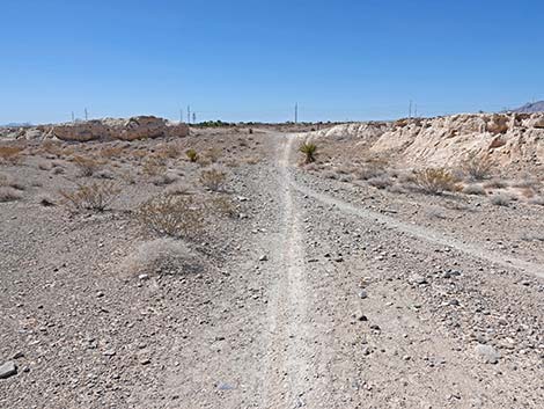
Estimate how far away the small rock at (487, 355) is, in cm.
414.5
